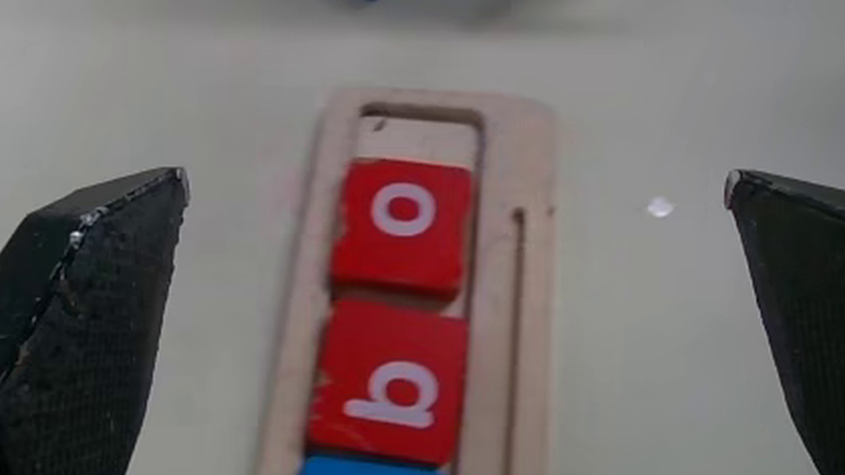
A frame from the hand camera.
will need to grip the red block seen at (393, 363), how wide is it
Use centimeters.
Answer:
approx. 3.1 cm
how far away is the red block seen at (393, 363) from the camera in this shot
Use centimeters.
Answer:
approx. 17.1 cm
